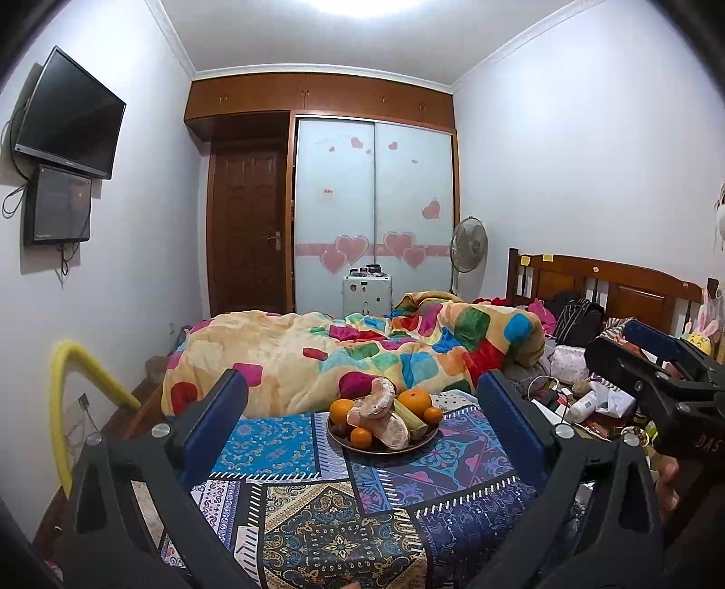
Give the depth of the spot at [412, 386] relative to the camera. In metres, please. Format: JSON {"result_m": 0.762}
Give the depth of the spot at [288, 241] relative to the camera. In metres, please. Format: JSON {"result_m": 2.150}
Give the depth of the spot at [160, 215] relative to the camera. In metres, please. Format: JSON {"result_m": 1.629}
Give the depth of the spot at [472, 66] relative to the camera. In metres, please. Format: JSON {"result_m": 1.736}
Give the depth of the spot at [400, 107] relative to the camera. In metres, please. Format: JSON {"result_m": 2.132}
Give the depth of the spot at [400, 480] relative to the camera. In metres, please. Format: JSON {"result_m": 0.323}
